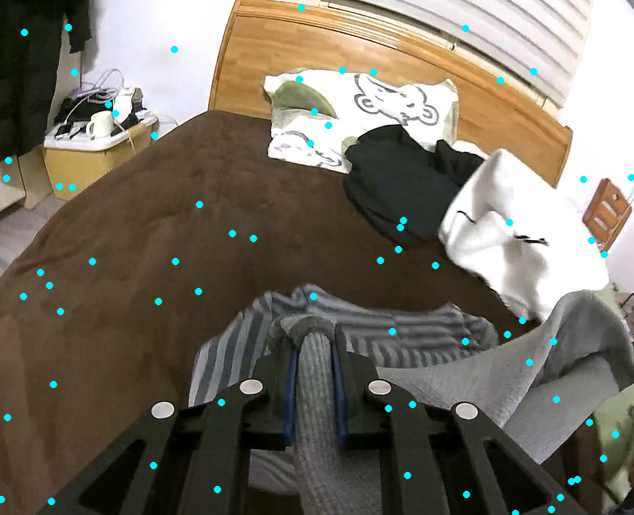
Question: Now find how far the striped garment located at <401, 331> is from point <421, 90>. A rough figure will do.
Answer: 81 centimetres.

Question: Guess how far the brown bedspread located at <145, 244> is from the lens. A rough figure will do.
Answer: 38 centimetres.

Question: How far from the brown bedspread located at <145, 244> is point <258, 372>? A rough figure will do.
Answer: 38 centimetres.

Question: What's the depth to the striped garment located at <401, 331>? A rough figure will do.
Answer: 36 centimetres.

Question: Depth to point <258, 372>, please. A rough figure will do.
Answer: 9 centimetres.

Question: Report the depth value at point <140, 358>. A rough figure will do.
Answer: 26 centimetres.

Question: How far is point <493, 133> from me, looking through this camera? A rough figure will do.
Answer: 87 centimetres.

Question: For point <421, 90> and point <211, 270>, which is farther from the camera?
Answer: Point <421, 90>.

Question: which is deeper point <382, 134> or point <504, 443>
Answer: Point <382, 134>.

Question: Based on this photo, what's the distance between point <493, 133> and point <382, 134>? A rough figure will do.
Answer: 51 centimetres.

